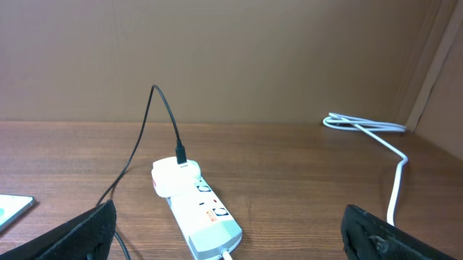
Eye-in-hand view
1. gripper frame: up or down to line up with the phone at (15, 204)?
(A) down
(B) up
A
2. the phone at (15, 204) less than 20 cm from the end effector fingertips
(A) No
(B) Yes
A
